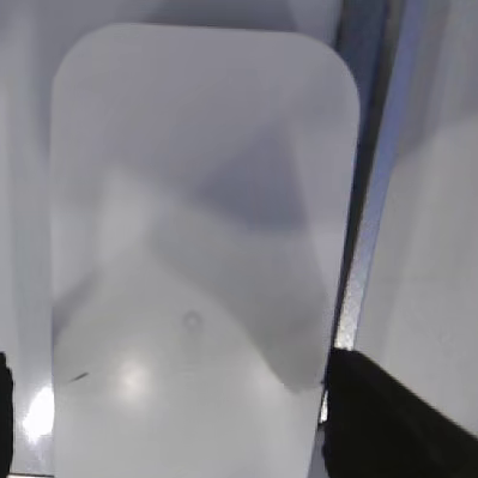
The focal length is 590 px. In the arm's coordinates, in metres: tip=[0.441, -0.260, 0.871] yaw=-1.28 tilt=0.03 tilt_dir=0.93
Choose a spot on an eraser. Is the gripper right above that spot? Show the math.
Eraser: pixel (199, 289)
Going straight down, the gripper lands at: (166, 366)
Error right in the picture ≈ 0.006 m
Error up in the picture ≈ 0.018 m
Picture right, in the arm's axes = (cos(yaw), sin(yaw)) = (cos(-1.28), sin(-1.28)) = (0.287, -0.958)
Picture up, in the arm's axes = (-sin(yaw), cos(yaw)) = (0.958, 0.287)
Move = error right × picture right + error up × picture up = 0.006 × (0.287, -0.958) + 0.018 × (0.958, 0.287) = (0.019, -0.001) m
Target = tip + move = (0.441, -0.260) + (0.019, -0.001) = (0.460, -0.261) m
Distance to move = √(0.019² + (-0.001)²) = 0.019 m
Lined up (within 0.02 m)? 0.019 < 0.02, so yes
